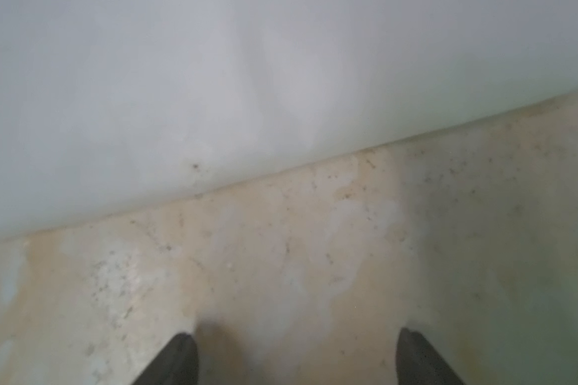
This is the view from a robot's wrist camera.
The in-plane displacement between the gripper axis and the pale white sheet at pixel column 131, row 18 amounts to five centimetres left and eight centimetres up.
For the fingertips to be even with the pale white sheet at pixel column 131, row 18, the arm must advance four centimetres.
